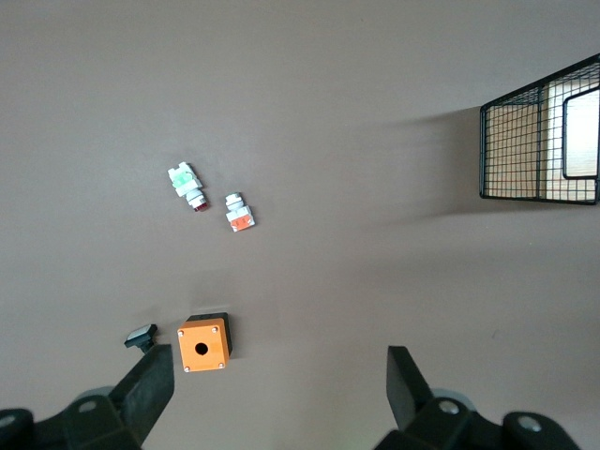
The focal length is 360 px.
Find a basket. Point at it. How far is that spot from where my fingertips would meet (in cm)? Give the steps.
Where the fingertips would meet: at (280, 366), depth ≈ 16.4 cm
Basket: at (544, 141), depth ≈ 46.9 cm
Forward = object depth - fingertip depth = 46.9 - 16.4 = 30.5 cm
Right of the fingertips ≈ 32.4 cm
Down from the fingertips ≈ -17.7 cm
Distance = sqrt(forward^2 + right^2 + down^2) = sqrt(30.5^2 + 32.4^2 + (-17.7)^2) = 47.9 cm
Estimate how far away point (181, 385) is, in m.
0.68
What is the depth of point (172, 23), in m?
0.60
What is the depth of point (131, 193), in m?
0.64
